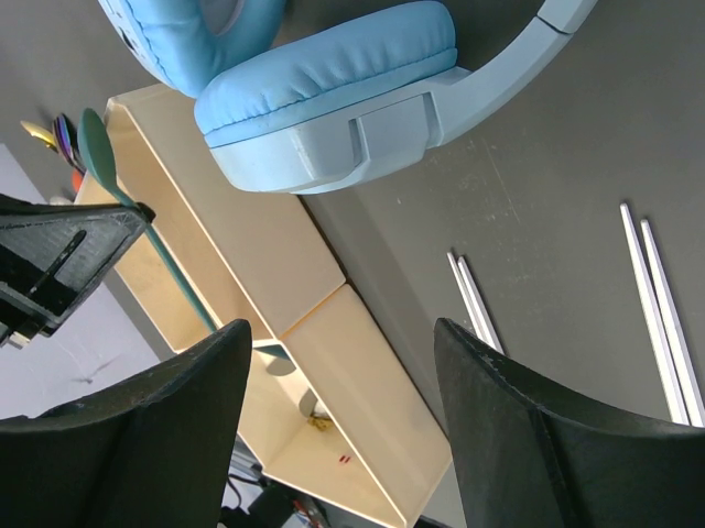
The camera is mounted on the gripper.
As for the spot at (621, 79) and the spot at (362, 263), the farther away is the spot at (362, 263).
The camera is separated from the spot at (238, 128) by 5.8 inches.
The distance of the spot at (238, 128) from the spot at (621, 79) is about 5.4 inches.
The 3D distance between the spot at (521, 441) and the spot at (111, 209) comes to 10.0 inches.
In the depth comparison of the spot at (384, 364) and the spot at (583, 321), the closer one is the spot at (583, 321).
